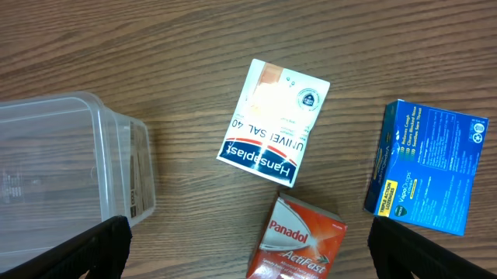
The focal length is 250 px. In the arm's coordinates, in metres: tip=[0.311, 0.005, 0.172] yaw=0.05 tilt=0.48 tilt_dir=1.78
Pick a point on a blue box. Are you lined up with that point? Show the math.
Blue box: pixel (432, 139)
Where the gripper would land: (260, 176)
Offset right in the picture ≈ 0.161 m
Offset up in the picture ≈ 0.041 m
Picture right, in the arm's axes = (cos(yaw), sin(yaw)) = (cos(0.05), sin(0.05)) = (0.999, 0.050)
Picture up, in the arm's axes = (-sin(yaw), cos(yaw)) = (-0.050, 0.999)
Move = offset right × picture right + offset up × picture up = 0.161 × (0.999, 0.050) + 0.041 × (-0.050, 0.999) = (0.159, 0.049) m
Target = tip + move = (0.311, 0.005) + (0.159, 0.049) = (0.470, 0.054) m
Distance to move = √(0.159² + 0.049²) = 0.166 m
Lined up (within 0.02 m)? 0.166 ≥ 0.02, so no
